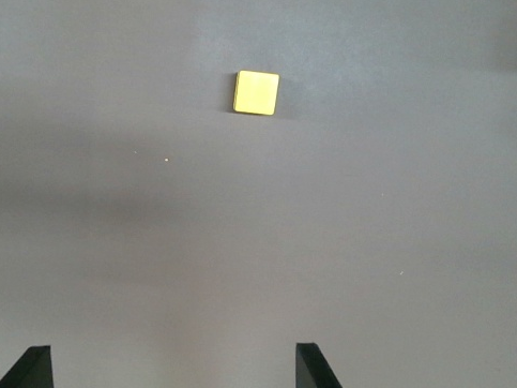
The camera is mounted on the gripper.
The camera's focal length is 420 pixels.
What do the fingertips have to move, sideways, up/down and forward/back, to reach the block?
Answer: right by 8.3cm, up by 15.4cm, forward by 37.0cm
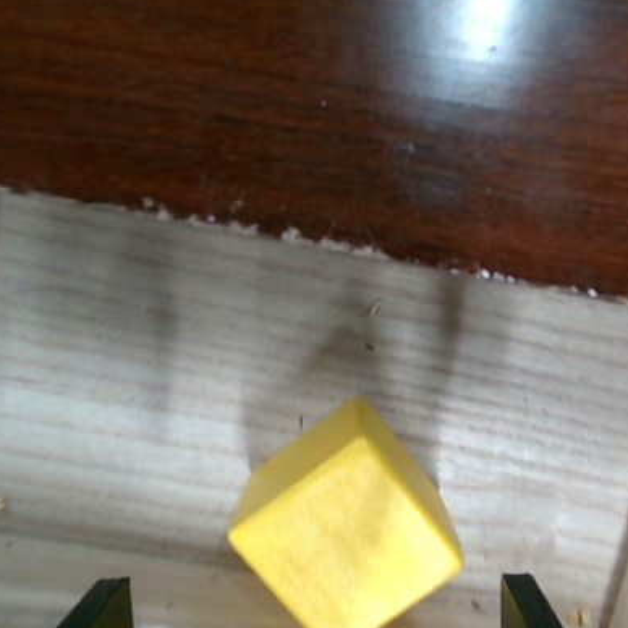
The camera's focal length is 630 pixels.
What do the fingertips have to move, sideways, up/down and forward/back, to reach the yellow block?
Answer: right by 0.8cm, up by 1.5cm, forward by 0.7cm
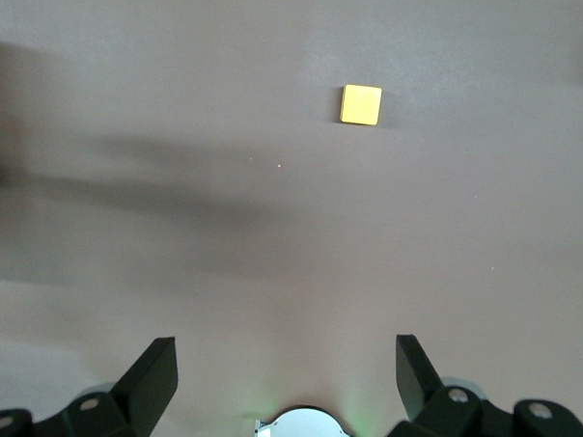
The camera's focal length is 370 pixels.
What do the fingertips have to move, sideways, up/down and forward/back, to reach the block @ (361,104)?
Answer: right by 8.3cm, up by 15.8cm, forward by 36.5cm
